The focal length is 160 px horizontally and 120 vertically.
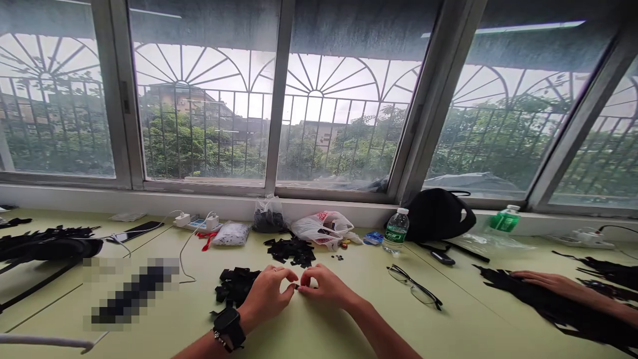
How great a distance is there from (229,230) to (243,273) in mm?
218

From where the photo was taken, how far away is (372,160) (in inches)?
80.45

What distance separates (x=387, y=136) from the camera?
250.5 centimetres

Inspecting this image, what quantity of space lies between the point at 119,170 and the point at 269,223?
867mm

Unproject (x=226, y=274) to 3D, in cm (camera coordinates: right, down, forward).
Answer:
(-26.0, 35.5, 40.5)

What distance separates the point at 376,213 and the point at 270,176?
605mm

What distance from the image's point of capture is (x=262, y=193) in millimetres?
772

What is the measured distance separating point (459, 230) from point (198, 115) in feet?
24.978

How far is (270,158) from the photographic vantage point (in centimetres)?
72.3

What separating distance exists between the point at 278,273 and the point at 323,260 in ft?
0.801

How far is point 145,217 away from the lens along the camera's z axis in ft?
1.919

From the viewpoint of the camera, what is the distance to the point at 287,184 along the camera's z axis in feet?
3.734

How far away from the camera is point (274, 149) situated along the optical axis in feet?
2.341

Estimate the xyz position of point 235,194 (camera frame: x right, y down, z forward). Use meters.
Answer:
(-0.431, 0.105, 0.739)

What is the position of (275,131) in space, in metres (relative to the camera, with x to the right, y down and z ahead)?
(-0.205, -0.296, 0.695)

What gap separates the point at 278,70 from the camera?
0.608 metres

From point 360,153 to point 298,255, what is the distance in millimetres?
2010

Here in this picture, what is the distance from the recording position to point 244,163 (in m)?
6.107
